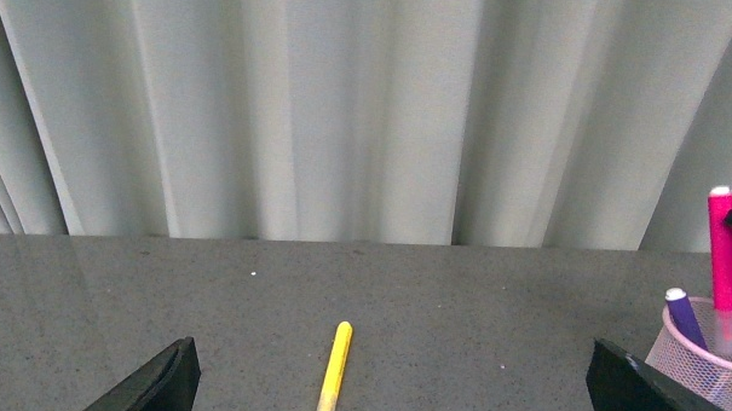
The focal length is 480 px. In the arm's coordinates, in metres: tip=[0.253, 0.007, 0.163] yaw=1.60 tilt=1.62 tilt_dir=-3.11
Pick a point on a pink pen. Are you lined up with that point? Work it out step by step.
Pink pen: pixel (720, 198)
Going straight down, the gripper lands: below the image
Gap right in the image: about 0.261 m
Gap up in the image: about 0.240 m
Image right, in the arm's axes = (cos(yaw), sin(yaw)) = (cos(1.60), sin(1.60)) = (-0.029, 1.000)
Image up, in the arm's axes = (-sin(yaw), cos(yaw)) = (-1.000, -0.029)
Move = gap right * image right + gap up * image up = 0.261 * (-0.029, 1.000) + 0.240 * (-1.000, -0.029) = (-0.248, 0.254) m
Target = tip + move = (0.253, 0.007) + (-0.248, 0.254) = (0.005, 0.261) m
Length of the move = sqrt((-0.248)^2 + 0.254^2) = 0.355 m
Lined up (within 0.02 m)? 0.355 >= 0.02, so no
